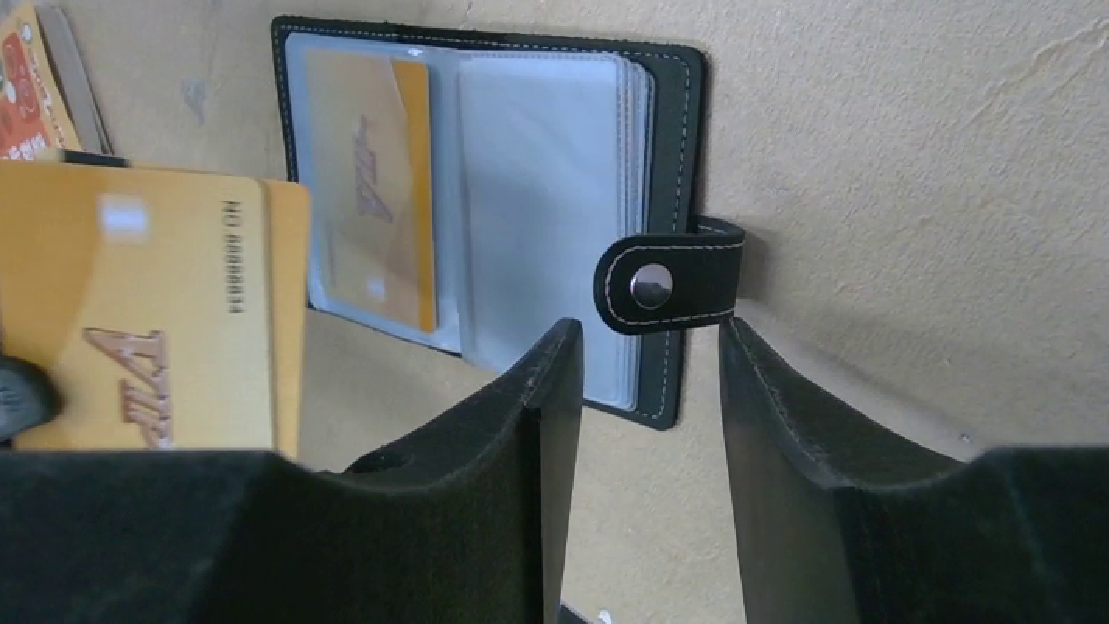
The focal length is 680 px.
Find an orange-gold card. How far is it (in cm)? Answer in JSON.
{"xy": [370, 165], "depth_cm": 21.4}
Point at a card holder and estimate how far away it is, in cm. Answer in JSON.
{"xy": [568, 122], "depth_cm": 17.4}
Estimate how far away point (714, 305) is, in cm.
15.4
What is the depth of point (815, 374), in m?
0.169
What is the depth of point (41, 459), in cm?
3.5
